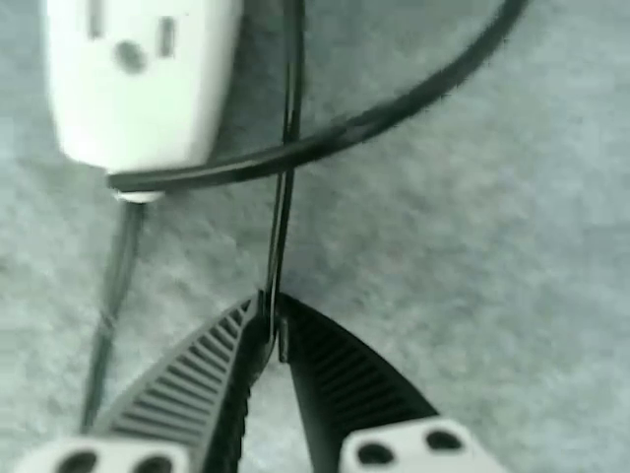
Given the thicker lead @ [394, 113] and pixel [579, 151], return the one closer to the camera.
The thicker lead @ [394, 113]
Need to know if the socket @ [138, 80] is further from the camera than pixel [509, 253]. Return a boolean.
False
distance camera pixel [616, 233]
Roughly 11.5 centimetres
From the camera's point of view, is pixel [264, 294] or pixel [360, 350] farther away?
Pixel [264, 294]
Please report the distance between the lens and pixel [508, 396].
Roughly 13.4 centimetres
